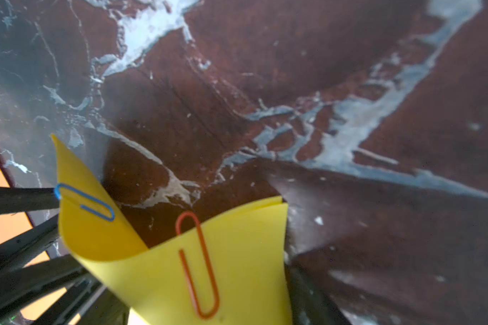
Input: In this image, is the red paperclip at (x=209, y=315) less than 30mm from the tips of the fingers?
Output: yes
